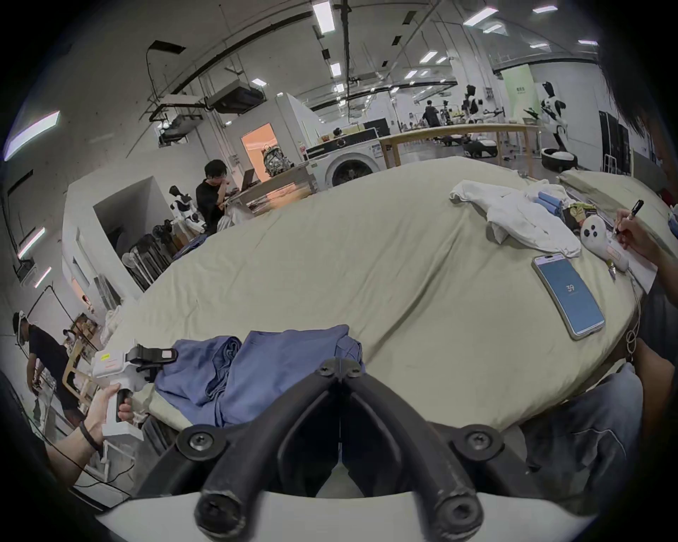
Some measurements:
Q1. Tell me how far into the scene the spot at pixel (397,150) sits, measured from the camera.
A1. 143.9cm

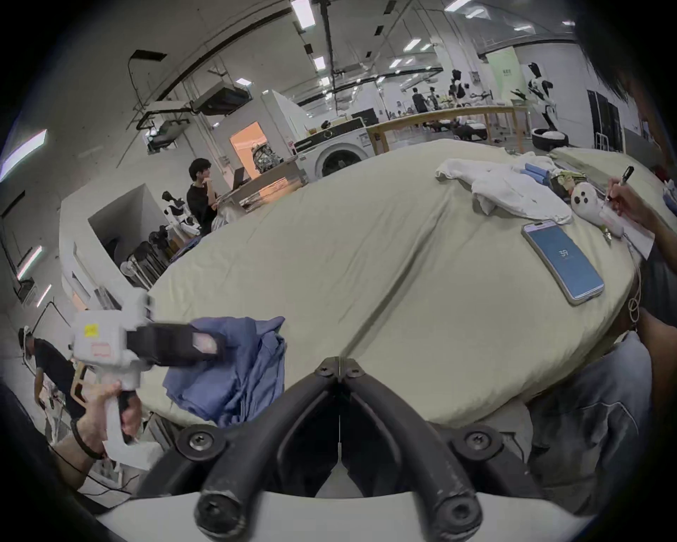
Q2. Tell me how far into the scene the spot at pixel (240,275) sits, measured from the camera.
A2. 48.5cm

